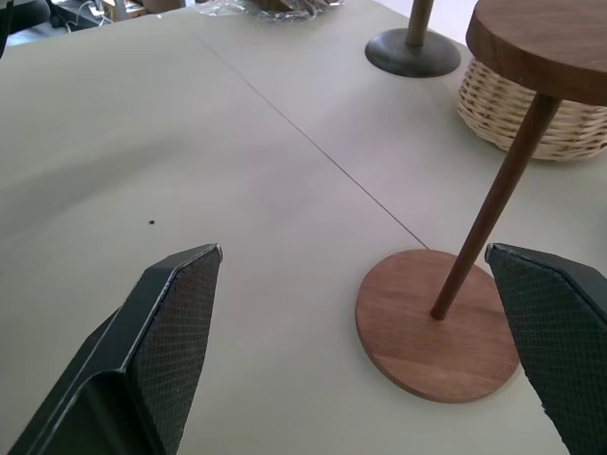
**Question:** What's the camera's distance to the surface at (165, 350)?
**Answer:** I'd say 66 mm.

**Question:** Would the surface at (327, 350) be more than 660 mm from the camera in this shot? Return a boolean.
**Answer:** false

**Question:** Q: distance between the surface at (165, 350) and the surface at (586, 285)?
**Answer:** Approximately 78 mm.

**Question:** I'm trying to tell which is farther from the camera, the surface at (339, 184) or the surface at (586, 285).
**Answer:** The surface at (339, 184) is further.

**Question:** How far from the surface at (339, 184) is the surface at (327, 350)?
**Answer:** Around 202 mm, point to point.

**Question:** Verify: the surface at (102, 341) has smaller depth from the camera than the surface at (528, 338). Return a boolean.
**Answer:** true

